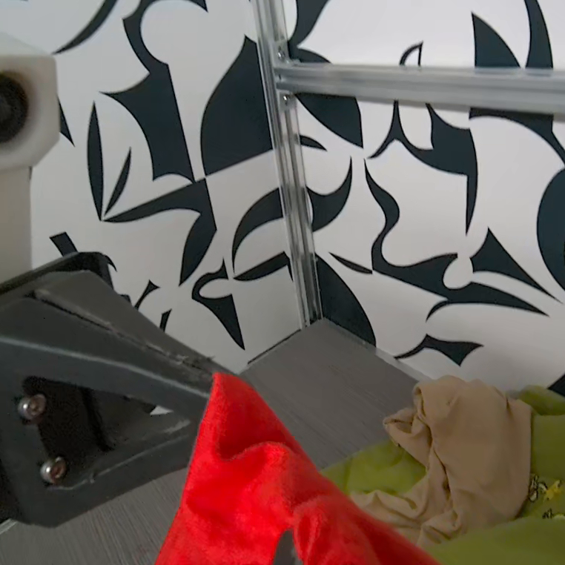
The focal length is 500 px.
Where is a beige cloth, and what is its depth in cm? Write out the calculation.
Location: (466, 428)
Edge pixels: (391, 439), (526, 496)
Apparent size = √((526 - 391)² + (496 - 439)²) = 147 px
Real size ≈ 16.0 cm
Depth = focal length · real size / apparent size = 500 · 16.0 / 147 = 54.4 cm
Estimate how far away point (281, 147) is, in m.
0.815
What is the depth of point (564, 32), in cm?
45.0
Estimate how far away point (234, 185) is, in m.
0.790
